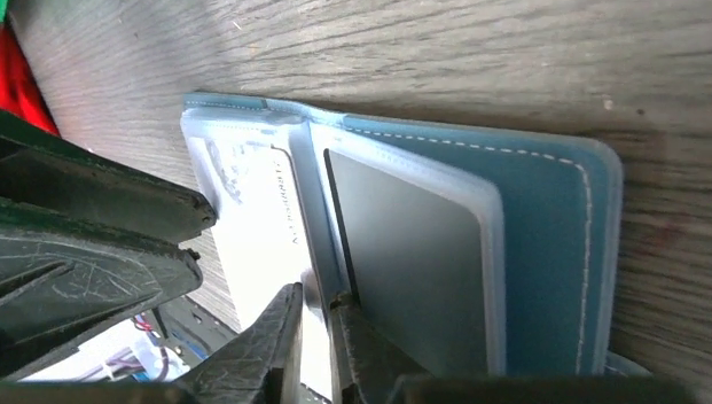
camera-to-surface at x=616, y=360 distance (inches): 3.6
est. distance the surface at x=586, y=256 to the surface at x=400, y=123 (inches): 1.8
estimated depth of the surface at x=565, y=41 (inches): 3.0
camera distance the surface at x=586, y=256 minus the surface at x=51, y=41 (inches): -9.4
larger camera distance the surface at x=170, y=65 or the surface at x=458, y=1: surface at x=170, y=65
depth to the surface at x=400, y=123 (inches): 4.2
